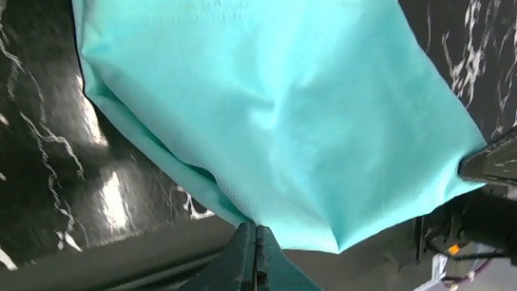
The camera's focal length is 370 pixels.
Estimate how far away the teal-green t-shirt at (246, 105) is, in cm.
22.8
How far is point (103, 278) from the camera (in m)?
0.235
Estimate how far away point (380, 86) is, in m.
0.262
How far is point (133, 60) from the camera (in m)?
0.203
